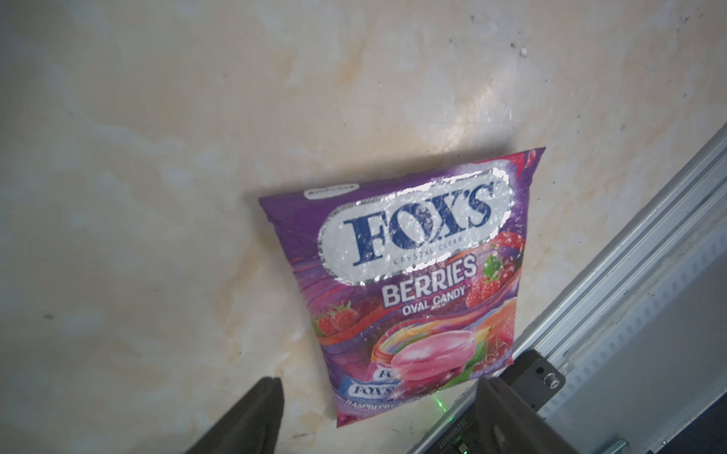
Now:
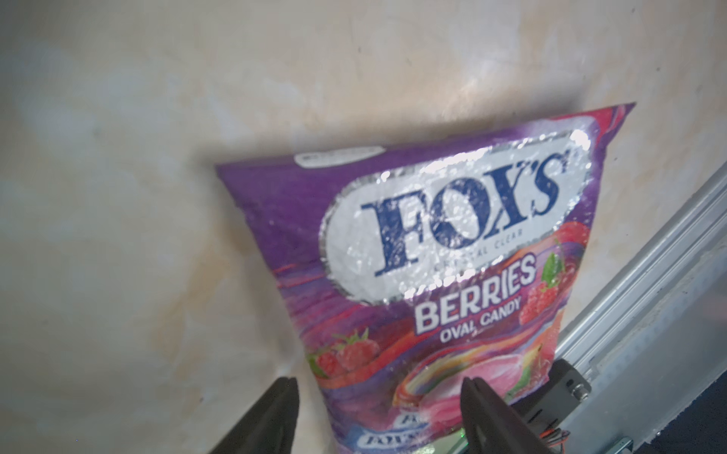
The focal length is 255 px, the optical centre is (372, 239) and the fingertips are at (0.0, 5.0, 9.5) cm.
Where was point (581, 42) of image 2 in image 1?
[506, 104]
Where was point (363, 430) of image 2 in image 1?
[351, 380]
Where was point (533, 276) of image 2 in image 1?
[475, 271]
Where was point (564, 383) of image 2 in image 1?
[534, 370]
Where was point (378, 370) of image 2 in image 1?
[359, 332]
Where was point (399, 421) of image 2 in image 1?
[377, 375]
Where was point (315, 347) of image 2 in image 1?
[317, 313]
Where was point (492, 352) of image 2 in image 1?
[446, 326]
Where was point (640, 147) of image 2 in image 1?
[575, 173]
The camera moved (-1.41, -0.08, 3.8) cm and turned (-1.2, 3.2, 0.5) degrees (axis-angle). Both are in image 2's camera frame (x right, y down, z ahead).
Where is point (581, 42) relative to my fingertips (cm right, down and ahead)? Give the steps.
Match in image 1: (506, 104)
Lens distortion: small
Corrected for the turn = (506, 104) rotated by (1.2, -3.2, -0.5) degrees = (489, 100)
Parallax in x = 489 - 581 = -92 px
Pixels from centre = 489 - 372 = 117 px
Depth = (focal length * move right - pixels from centre * move ahead) / parallax = (255 * (-1.41) - 117 * 3.8) / (-92) = (-359.55 - 444.6) / (-92) = -804.15 / (-92) = 8.7 cm
Right of the camera: about 7.2 cm
Down from the camera: about -6.4 cm
Offset = (right, down, depth) - fingertips = (7.2, -6.4, 8.7) - (0.0, 5.0, 9.5) = (7.2, -11.4, -0.8) cm
If I closed now, would that point be between the fingertips? no
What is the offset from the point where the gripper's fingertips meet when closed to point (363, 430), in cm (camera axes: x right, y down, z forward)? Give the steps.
Match in image 1: (351, 380)
Lens distortion: small
Corrected for the turn = (351, 380) rotated by (1.2, -3.2, -0.5) degrees = (338, 374)
Parallax in y = 374 - 430 = -56 px
Pixels from centre = 374 - 239 = 135 px
Depth = (focal length * move down - pixels from centre * move ahead) / parallax = (255 * (-0.08) - 135 * 3.8) / (-56) = (-20.4 - 513) / (-56) = -533.4 / (-56) = 9.5 cm
Right of the camera: about -0.3 cm
Down from the camera: about 6.7 cm
Offset = (right, down, depth) - fingertips = (-0.3, 6.7, 9.5) - (0.0, 5.0, 9.5) = (-0.3, 1.7, 0.0) cm
If I closed now, would that point be between the fingertips? maybe
